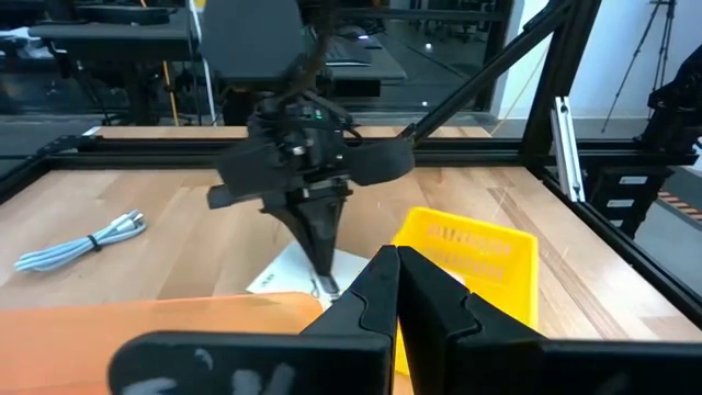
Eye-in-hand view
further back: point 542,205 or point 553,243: point 542,205
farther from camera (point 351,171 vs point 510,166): point 510,166
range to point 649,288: 34.2 centimetres
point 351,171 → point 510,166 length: 37.8 centimetres
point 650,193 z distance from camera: 59.4 centimetres
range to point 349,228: 41.0 centimetres
